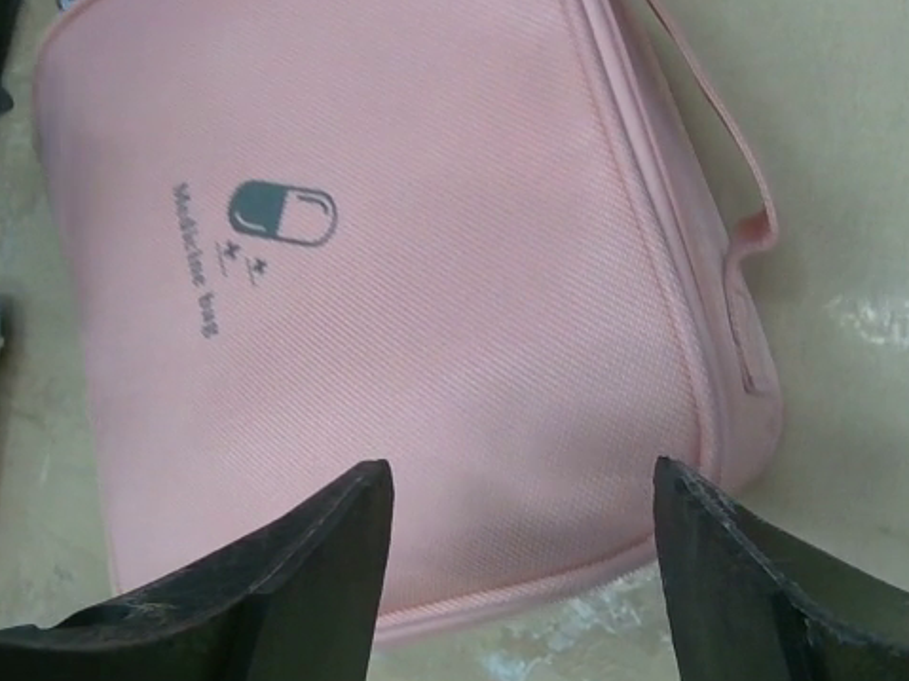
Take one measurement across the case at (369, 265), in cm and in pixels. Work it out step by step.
Real size ≈ 24.3 cm
Endpoints: (83, 316), (771, 195)
Size in the image = √((771 − 83)² + (316 − 195)²) = 699 px
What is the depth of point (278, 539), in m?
0.10
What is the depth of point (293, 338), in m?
0.22
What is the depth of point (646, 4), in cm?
27.8
